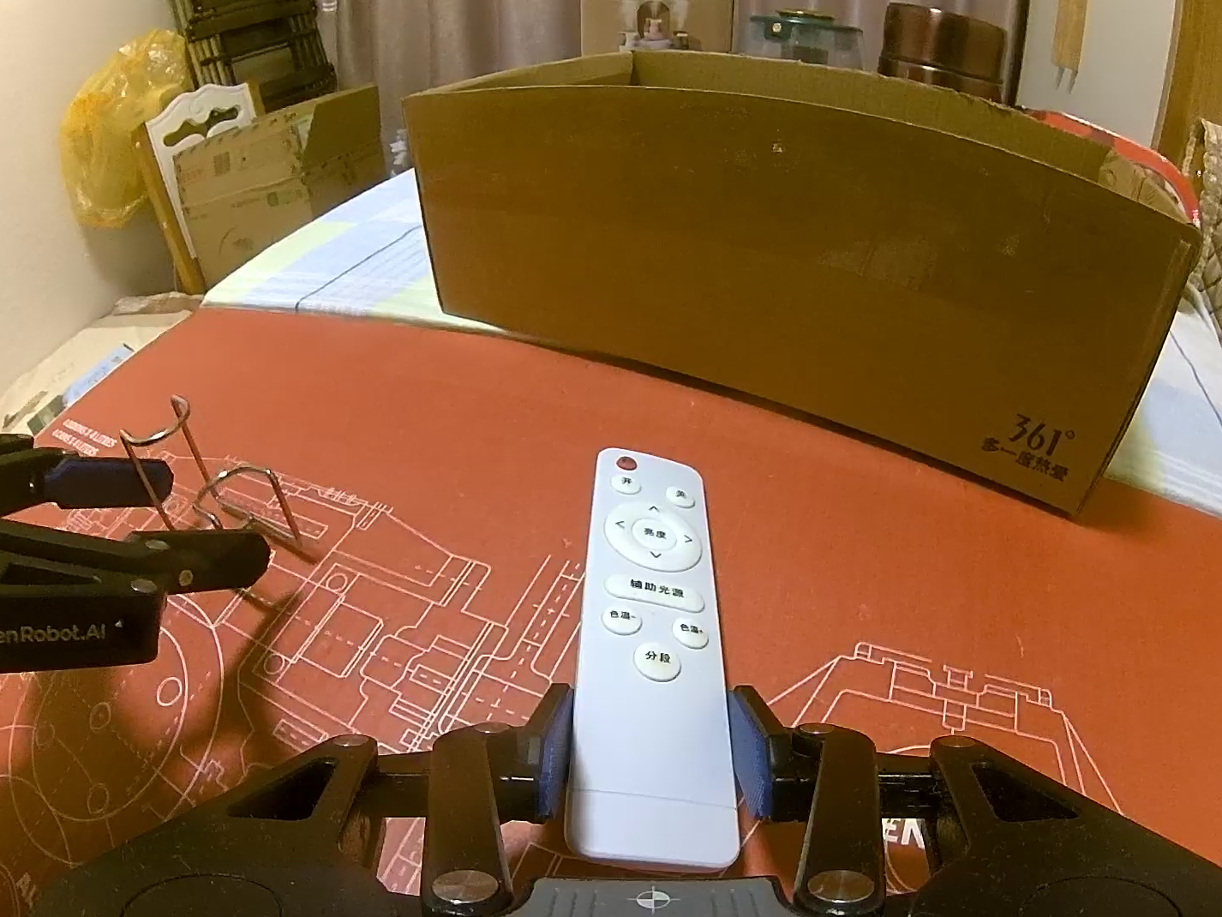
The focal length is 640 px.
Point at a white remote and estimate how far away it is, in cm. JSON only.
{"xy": [651, 777], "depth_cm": 12.5}
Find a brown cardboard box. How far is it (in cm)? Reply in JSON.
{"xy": [932, 270], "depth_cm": 18.7}
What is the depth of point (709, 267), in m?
0.23
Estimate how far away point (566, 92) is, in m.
0.20
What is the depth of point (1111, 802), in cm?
14.2
